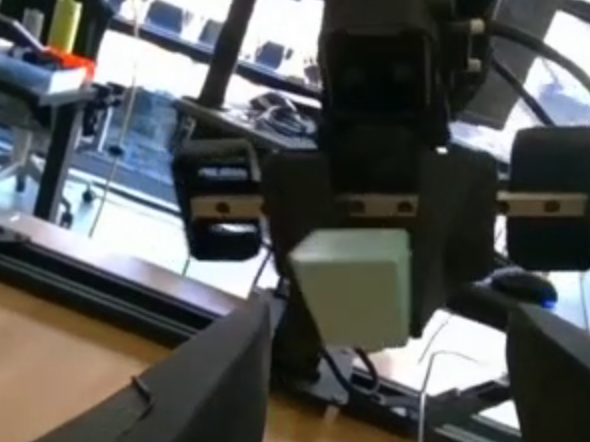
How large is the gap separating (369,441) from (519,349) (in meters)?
0.580

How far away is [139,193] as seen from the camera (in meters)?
3.430

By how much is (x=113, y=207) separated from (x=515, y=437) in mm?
2752

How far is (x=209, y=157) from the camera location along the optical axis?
0.295 meters

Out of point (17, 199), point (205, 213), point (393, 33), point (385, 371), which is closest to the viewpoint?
point (393, 33)

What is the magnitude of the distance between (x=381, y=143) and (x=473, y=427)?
0.510 meters

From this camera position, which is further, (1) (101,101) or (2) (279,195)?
(1) (101,101)

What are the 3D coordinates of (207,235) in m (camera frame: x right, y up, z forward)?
(-0.040, -0.007, 0.303)

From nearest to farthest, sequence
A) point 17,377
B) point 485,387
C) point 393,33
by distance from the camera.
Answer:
point 393,33
point 17,377
point 485,387

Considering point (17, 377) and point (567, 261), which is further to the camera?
point (17, 377)

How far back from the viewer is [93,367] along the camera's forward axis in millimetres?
602

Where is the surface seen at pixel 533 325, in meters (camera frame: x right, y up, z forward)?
(0.035, -0.015, 0.093)

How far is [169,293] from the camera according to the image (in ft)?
2.502

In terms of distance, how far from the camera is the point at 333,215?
0.275 metres

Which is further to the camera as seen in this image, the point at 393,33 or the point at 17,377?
the point at 17,377

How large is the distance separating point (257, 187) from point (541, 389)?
21.6 centimetres

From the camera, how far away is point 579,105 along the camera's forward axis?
3194 mm

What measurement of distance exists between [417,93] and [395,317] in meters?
0.102

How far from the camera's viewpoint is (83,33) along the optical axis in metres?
2.569

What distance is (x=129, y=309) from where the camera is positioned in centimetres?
69.9

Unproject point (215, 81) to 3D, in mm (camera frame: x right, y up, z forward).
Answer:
(-147, 259, 1210)

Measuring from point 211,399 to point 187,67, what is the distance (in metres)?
3.483

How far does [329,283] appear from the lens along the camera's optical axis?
0.217 meters
